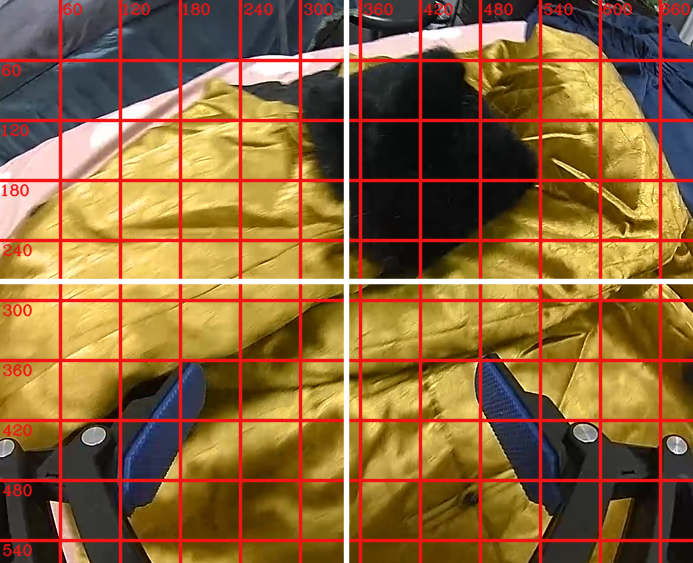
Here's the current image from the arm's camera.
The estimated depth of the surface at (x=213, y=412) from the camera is 7 in.
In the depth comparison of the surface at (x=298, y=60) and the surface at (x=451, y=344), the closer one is the surface at (x=451, y=344).
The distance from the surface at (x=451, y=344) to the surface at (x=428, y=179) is 4 in.
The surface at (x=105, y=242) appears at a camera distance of 8 in.
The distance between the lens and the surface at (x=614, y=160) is 7 in.
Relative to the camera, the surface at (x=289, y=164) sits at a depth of 8 in.
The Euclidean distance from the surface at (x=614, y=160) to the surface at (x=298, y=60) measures 13 in.
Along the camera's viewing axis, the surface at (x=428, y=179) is 7 in out.
